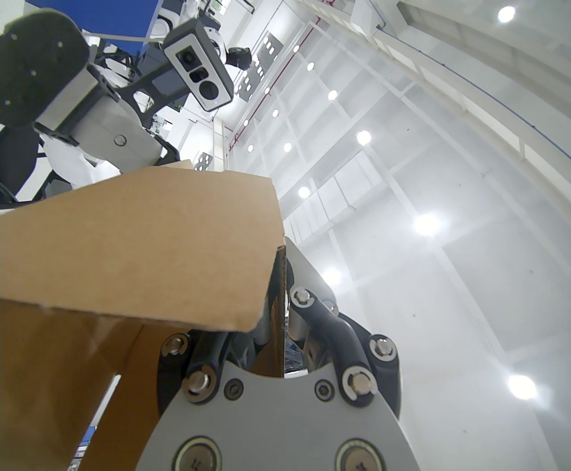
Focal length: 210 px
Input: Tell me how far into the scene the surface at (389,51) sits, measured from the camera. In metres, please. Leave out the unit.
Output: 4.4
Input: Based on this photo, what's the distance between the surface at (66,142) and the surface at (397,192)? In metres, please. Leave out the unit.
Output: 4.7
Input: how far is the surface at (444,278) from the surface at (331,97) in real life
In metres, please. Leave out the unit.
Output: 5.4
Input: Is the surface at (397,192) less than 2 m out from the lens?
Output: No
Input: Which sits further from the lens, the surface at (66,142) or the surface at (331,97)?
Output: surface at (331,97)
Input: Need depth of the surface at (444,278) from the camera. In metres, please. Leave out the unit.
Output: 3.2
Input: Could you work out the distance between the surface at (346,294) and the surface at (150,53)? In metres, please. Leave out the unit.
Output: 5.7
